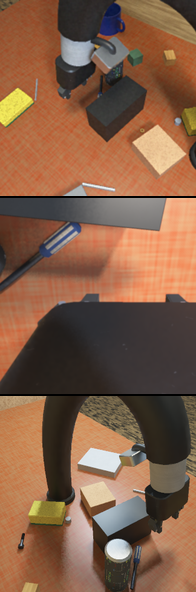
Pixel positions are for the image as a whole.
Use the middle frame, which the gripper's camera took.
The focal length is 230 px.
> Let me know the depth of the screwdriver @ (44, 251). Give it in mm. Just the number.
230
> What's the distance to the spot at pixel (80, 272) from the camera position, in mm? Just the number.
259
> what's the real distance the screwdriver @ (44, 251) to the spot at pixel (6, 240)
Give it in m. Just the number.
0.044
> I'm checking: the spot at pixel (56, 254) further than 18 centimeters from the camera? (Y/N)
Y
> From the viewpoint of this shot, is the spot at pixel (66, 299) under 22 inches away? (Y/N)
Y
